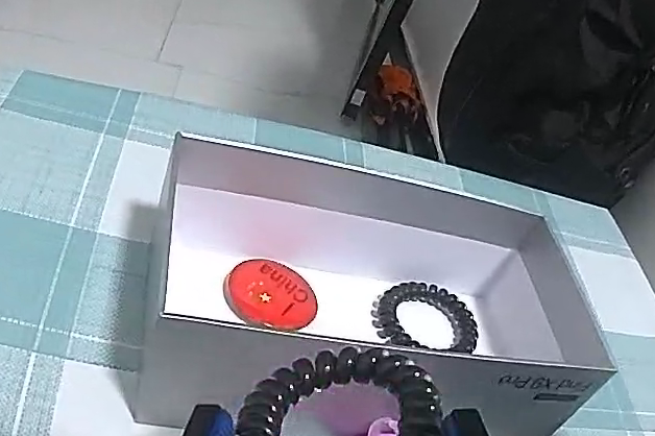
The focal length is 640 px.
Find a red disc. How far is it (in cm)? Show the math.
Location: (267, 291)
Endpoints: (225, 282), (317, 305)
Span in pixels = sqrt((317 - 225)^2 + (305 - 282)^2) = 95 px
Real span ≈ 4.2 cm
Distance = focal length * real span / span in pixels = 640 * 4.2 / 95 = 28.3 cm
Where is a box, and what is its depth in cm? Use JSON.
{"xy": [354, 231], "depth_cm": 29.5}
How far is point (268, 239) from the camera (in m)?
0.291
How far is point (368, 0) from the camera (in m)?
1.774
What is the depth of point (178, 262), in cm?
28.1
